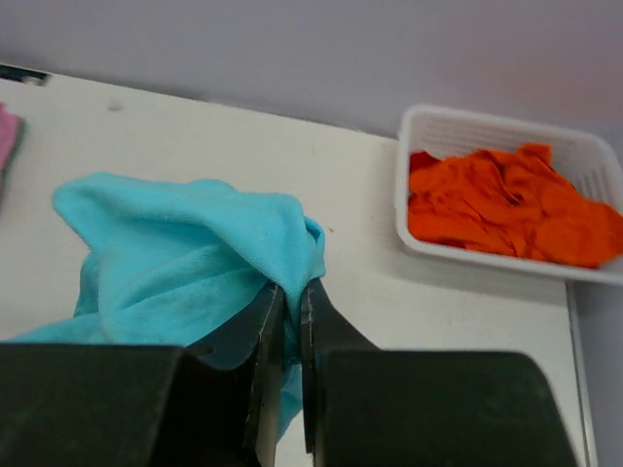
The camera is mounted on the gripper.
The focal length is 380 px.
Operator: From the camera, how far is the basket at column 467, row 255?
Robot: 50.3 cm from the camera.
Operator: What's the depth to the teal t-shirt at column 185, row 253?
Robot: The depth is 14.9 cm.
Operator: The spot at column 167, row 376 — depth?
Robot: Looks like 3.8 cm.
Operator: How far away does the spot at column 592, row 305 sit from the point where this was shot?
Robot: The camera is 58.9 cm from the spot at column 592, row 305.
